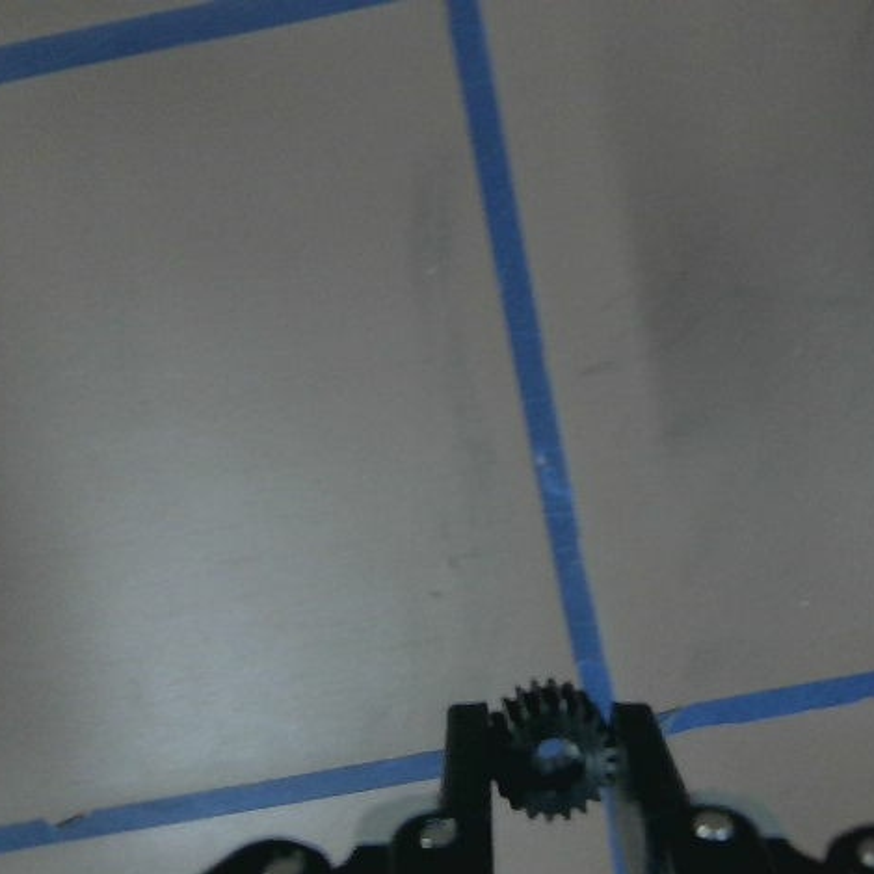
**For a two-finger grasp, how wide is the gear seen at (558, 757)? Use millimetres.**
19 mm.

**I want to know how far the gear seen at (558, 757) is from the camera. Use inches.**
5.5 in.

